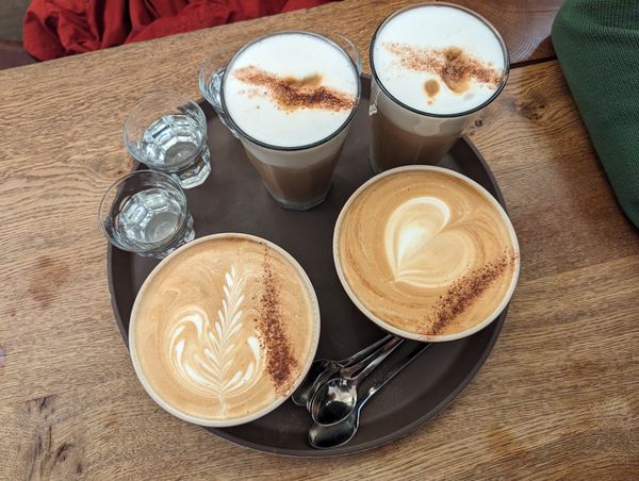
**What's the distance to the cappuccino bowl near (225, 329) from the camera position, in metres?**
0.397 metres

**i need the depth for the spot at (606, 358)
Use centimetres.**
43.9 centimetres

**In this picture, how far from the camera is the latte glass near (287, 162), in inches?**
15.9 inches

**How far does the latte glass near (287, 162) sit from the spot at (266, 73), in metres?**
0.058 metres

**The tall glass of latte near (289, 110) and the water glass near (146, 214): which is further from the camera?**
the water glass

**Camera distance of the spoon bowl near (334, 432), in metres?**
0.408 metres

